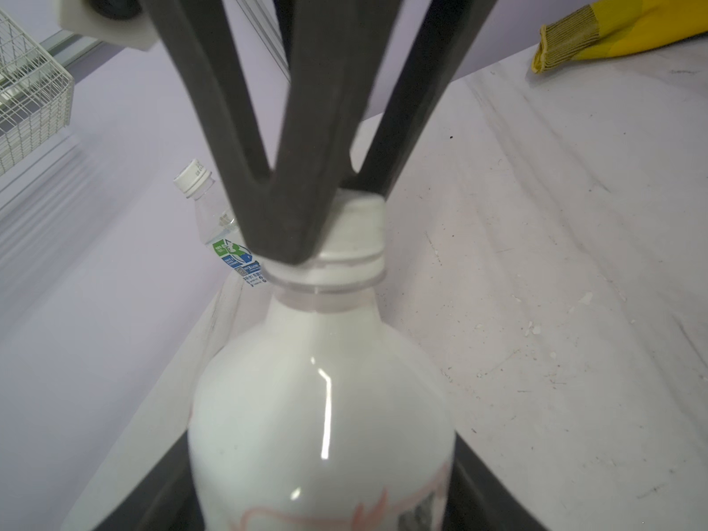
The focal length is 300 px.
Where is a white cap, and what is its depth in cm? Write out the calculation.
Position in the image: (195, 174)
Endpoints: (180, 190), (203, 166)
Span in the image = √((203 - 180)² + (190 - 166)²) = 33 px
True span ≈ 2.9 cm
Distance from the camera = focal length · true span / span in the image = 300 · 2.9 / 33 = 26.4 cm
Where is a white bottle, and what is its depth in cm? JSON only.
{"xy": [219, 231], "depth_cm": 28.0}
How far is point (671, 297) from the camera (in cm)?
17.2
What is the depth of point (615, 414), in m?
0.157
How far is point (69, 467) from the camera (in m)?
0.437
